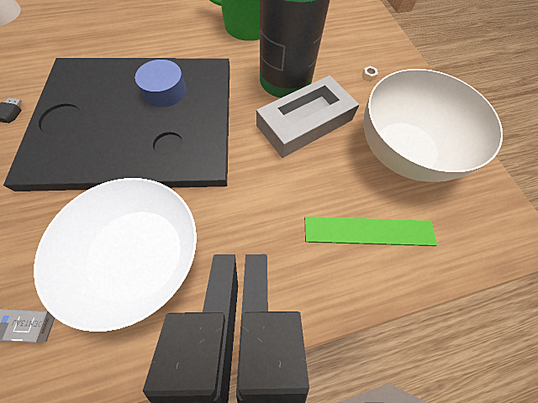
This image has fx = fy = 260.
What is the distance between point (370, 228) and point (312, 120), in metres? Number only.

0.122

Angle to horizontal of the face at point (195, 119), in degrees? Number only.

0

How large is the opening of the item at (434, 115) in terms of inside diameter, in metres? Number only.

0.117

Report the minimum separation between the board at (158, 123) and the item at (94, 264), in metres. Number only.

0.020

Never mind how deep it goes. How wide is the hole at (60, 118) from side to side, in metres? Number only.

0.042

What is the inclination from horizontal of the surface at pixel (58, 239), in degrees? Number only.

58

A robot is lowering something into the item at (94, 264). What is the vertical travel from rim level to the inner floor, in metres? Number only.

0.028

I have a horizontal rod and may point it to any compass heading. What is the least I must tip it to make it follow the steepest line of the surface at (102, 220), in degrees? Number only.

54

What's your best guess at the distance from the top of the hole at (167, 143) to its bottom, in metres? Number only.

0.004

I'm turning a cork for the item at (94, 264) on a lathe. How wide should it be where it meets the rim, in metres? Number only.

0.113

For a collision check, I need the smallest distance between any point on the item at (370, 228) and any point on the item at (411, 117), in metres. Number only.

0.037

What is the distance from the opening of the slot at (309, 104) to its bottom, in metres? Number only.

0.016

